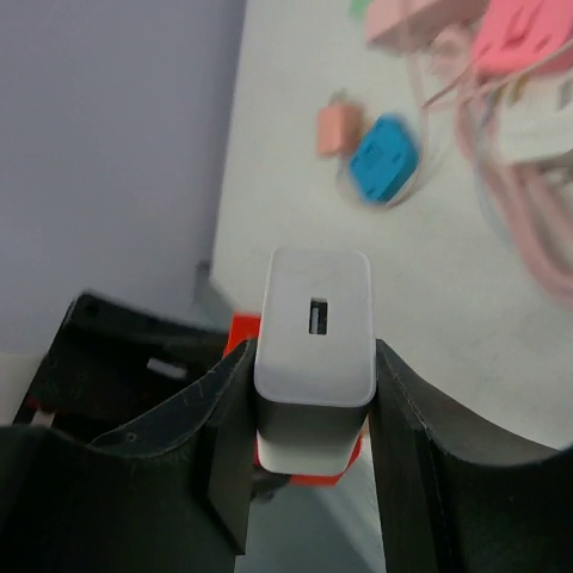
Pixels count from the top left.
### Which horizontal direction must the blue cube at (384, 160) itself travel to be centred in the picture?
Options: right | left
left

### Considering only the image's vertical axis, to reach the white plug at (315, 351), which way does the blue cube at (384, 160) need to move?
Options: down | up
down

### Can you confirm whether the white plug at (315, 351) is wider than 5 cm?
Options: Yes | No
No

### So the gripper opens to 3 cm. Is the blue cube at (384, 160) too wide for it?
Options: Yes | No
Yes

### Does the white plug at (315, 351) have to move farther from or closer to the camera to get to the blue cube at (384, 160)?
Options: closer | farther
farther

